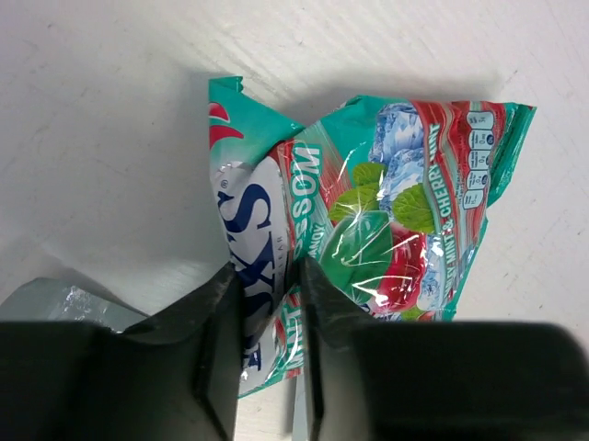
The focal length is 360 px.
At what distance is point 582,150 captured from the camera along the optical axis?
8.28 inches

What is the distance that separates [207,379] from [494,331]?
59 millimetres

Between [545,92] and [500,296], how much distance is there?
0.13 metres

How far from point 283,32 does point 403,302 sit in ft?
0.39

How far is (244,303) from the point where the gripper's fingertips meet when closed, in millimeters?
28

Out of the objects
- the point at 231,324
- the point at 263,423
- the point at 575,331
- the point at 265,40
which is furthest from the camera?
the point at 575,331

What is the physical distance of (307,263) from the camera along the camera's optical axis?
13.0 cm

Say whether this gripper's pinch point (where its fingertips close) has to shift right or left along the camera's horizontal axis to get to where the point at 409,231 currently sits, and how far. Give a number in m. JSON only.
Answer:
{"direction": "right", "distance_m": 0.056}

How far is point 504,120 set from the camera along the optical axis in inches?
5.97

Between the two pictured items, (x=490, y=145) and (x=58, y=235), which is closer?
(x=58, y=235)

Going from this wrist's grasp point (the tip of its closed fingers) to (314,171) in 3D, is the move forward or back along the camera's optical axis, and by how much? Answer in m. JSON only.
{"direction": "back", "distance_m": 0.024}

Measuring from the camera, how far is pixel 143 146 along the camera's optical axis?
12.7 centimetres

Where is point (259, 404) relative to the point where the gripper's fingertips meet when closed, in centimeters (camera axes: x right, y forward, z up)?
(-1.0, 5.6, -8.7)

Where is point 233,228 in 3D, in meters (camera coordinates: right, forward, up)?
(-0.018, 0.118, -0.001)

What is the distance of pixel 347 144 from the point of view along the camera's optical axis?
0.13 m

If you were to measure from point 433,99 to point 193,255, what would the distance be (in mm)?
125

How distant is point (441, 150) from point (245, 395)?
122 mm

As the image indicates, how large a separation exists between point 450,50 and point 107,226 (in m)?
0.16

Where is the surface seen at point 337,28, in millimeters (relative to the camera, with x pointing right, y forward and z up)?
(18, 133, 73)

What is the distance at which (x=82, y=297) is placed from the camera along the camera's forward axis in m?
0.13

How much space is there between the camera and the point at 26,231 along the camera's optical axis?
125 mm

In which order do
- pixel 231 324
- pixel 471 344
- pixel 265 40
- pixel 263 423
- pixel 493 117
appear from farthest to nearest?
pixel 263 423
pixel 493 117
pixel 265 40
pixel 231 324
pixel 471 344

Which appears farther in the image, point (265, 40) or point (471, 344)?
point (265, 40)

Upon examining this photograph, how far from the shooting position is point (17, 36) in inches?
4.06

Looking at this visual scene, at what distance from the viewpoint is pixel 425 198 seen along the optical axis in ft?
0.48

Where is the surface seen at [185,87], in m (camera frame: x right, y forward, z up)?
(-0.035, 0.124, 0.047)

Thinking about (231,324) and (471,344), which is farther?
(231,324)
